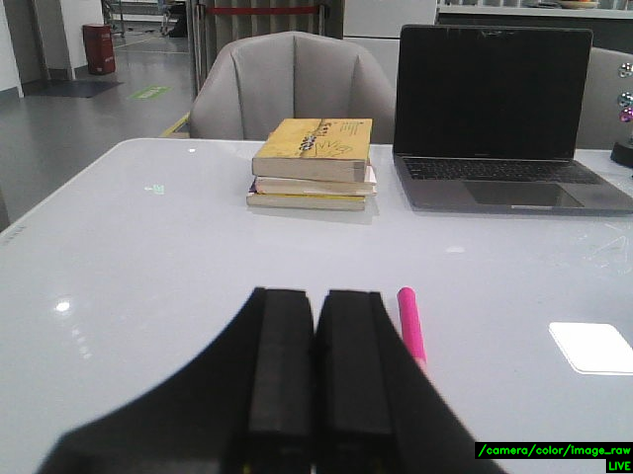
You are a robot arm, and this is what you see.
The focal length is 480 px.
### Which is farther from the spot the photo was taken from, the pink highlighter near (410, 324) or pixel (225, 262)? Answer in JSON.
{"result": "pixel (225, 262)"}

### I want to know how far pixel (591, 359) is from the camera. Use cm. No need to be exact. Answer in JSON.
{"result_cm": 38}

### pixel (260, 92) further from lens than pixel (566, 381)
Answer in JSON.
{"result": true}

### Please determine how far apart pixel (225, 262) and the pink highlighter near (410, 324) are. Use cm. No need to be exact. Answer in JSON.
{"result_cm": 21}

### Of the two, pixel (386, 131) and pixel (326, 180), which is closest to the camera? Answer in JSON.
{"result": "pixel (326, 180)"}

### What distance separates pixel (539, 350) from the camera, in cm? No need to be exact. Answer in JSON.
{"result_cm": 39}

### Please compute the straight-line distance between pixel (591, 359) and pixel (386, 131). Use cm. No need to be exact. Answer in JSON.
{"result_cm": 78}

